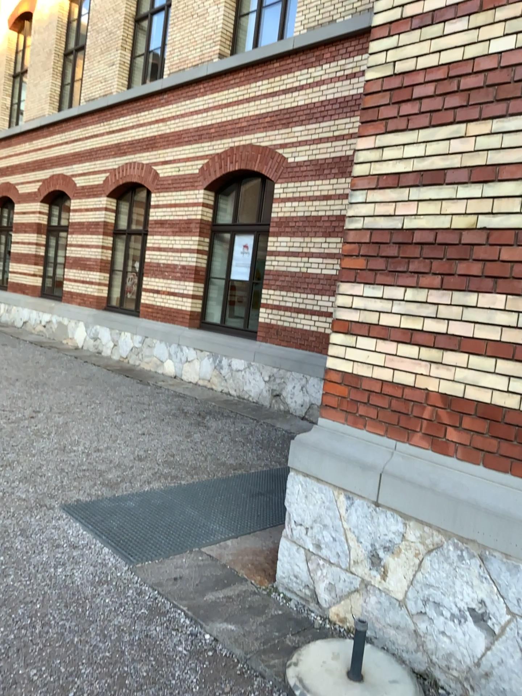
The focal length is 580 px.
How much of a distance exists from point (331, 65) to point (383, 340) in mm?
1635

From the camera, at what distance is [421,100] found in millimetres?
2871

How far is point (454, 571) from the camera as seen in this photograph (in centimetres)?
257

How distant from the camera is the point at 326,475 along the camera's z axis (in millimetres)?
3098

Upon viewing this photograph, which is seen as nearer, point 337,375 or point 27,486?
point 337,375

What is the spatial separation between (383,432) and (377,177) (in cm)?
134

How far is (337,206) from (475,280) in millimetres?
960

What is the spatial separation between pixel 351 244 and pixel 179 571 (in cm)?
210

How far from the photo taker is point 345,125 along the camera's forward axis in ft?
10.6

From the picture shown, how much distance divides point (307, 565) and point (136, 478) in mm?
2067

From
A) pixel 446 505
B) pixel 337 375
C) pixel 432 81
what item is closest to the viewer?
pixel 446 505

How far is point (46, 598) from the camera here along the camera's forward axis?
9.70ft

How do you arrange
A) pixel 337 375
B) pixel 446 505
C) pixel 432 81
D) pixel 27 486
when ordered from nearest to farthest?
pixel 446 505, pixel 432 81, pixel 337 375, pixel 27 486

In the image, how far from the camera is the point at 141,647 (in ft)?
8.71

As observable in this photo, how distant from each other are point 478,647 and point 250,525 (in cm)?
193

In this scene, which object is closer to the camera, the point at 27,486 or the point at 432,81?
the point at 432,81

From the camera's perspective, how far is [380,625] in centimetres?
281

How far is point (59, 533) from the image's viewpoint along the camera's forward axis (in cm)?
366

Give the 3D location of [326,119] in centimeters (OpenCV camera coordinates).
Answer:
(39, -128, 337)

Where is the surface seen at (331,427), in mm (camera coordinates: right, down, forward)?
(394, 475, 3186)

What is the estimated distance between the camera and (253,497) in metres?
4.72

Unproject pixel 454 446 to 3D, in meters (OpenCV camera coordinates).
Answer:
(0.90, 0.49, 2.70)
